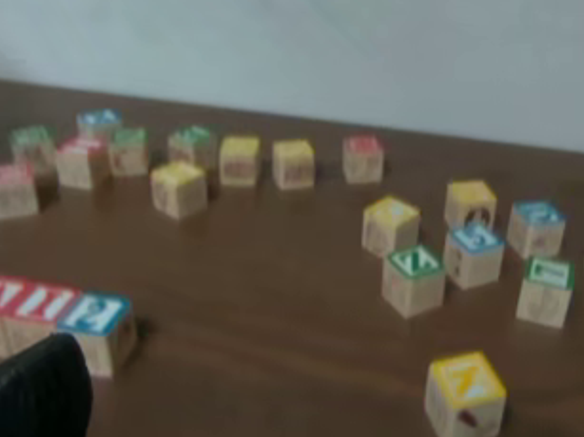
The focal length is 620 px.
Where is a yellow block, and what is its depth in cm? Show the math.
Location: (465, 377)
Opposite edges: (440, 387), (495, 373)
Span in pixels = √((495 - 440)² + (387 - 373)²) = 57 px
True span ≈ 3.0 cm
Distance from the camera = focal length · true span / span in pixels = 620 · 3.0 / 57 = 32.6 cm
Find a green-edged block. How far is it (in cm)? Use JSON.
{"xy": [550, 272], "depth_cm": 39.1}
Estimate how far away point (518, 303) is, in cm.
39.3
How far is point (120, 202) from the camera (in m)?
0.49
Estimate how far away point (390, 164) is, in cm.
57.6
